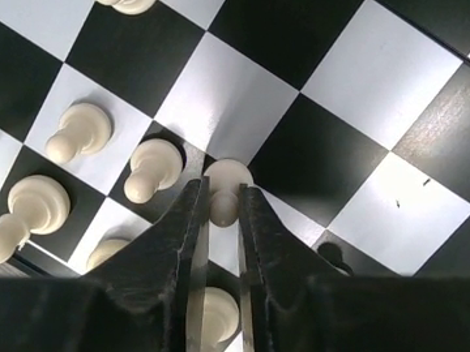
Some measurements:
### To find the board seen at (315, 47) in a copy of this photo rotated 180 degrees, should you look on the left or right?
Left

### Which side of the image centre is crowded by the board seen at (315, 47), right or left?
Right

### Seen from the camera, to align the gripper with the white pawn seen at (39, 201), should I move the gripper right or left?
Left

